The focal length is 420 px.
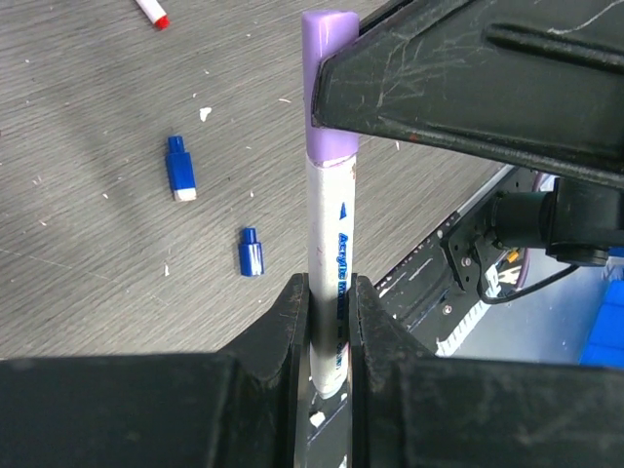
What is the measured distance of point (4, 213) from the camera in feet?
0.731

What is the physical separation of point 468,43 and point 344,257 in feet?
0.184

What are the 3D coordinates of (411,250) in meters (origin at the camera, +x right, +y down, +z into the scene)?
(0.097, 0.016, 0.405)

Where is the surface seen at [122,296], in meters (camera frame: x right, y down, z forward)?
(-0.113, 0.038, 0.257)

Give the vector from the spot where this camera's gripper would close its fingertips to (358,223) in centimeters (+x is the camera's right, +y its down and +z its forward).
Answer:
(3.6, -2.8, 21.4)

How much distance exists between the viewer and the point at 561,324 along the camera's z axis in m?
0.591

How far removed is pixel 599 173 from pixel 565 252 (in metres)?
0.354

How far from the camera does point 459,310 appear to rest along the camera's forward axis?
1.469 feet

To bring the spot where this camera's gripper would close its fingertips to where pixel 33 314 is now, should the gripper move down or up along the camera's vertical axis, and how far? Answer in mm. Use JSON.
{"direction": "down", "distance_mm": 24}

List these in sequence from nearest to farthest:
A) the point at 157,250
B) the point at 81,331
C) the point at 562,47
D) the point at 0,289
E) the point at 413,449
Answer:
1. the point at 413,449
2. the point at 562,47
3. the point at 0,289
4. the point at 81,331
5. the point at 157,250

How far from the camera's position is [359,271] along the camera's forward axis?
0.365m

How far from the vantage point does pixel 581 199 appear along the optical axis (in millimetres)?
373

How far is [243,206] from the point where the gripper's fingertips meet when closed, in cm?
16.5

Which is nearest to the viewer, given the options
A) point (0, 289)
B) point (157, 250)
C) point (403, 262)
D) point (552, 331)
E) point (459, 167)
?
point (0, 289)

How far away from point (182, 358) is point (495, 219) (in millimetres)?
477

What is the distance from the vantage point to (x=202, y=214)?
283 millimetres

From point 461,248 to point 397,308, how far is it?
0.104 metres

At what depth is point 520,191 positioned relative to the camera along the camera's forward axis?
503 mm

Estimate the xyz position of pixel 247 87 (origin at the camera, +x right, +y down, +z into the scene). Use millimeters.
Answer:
(-45, -103, 299)

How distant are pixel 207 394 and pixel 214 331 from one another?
270 millimetres

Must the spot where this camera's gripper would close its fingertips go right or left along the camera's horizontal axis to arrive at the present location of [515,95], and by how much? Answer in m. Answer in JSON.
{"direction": "right", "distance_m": 0.037}

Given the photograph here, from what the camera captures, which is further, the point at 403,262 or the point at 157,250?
the point at 403,262

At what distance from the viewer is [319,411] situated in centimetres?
34.4

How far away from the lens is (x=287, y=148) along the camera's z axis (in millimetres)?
320

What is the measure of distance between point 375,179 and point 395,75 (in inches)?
11.66

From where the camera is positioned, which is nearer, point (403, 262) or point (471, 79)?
point (471, 79)

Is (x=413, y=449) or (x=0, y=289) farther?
(x=0, y=289)
